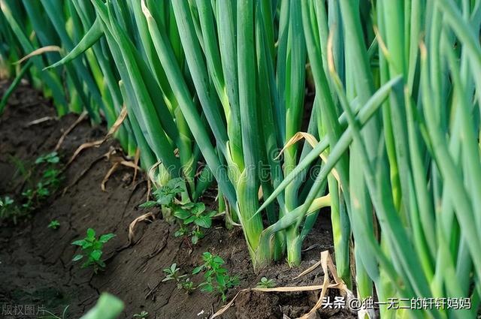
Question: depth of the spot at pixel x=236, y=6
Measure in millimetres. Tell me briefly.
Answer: The spot at pixel x=236, y=6 is at a depth of 1012mm.

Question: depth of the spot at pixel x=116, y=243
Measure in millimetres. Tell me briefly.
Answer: The spot at pixel x=116, y=243 is at a depth of 1264mm.

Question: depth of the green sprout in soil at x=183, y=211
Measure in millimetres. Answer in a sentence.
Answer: The green sprout in soil at x=183, y=211 is at a depth of 1165mm.

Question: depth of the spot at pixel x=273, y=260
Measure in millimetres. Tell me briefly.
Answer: The spot at pixel x=273, y=260 is at a depth of 1120mm.

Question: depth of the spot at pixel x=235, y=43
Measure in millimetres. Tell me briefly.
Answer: The spot at pixel x=235, y=43 is at a depth of 1015mm.

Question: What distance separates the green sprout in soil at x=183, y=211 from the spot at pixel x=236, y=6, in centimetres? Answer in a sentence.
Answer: The estimated distance from the spot at pixel x=236, y=6 to the green sprout in soil at x=183, y=211 is 27.1cm.

